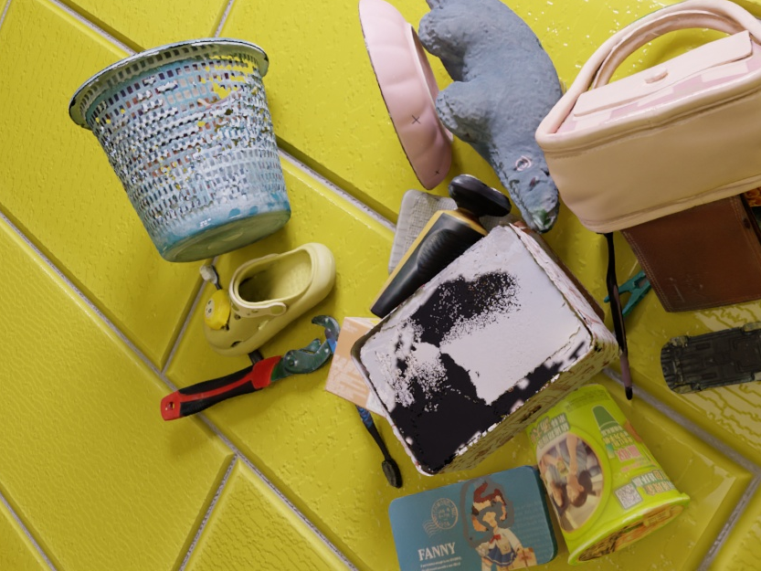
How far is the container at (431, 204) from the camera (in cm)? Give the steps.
Edges: (387, 272), (520, 218)
Actual size across the line of sight: about 13.9 cm
Apparent size = sqrt((520 - 387)^2 + (272 - 218)^2) = 144 px
Focal length: about 840 px
Depth = focal length * actual size / apparent size = 840 * 13.9 / 144 = 81.1 cm
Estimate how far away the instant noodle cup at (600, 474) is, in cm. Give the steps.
Edges: (547, 411), (643, 538)
Actual size across the line of sight: about 13.5 cm
Apparent size = sqrt((643 - 547)^2 + (538 - 411)^2) = 159 px
Depth = focal length * actual size / apparent size = 840 * 13.5 / 159 = 71.3 cm
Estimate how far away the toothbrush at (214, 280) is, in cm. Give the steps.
Edges: (202, 266), (251, 364)
Actual size across the line of sight: about 13.2 cm
Apparent size = sqrt((251 - 202)^2 + (364 - 266)^2) = 110 px
Depth = focal length * actual size / apparent size = 840 * 13.2 / 110 = 100.8 cm
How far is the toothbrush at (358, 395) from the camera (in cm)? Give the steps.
Edges: (364, 317), (393, 487)
Actual size across the line of sight: about 18.3 cm
Apparent size = sqrt((393 - 364)^2 + (487 - 317)^2) = 172 px
Depth = focal length * actual size / apparent size = 840 * 18.3 / 172 = 89.4 cm
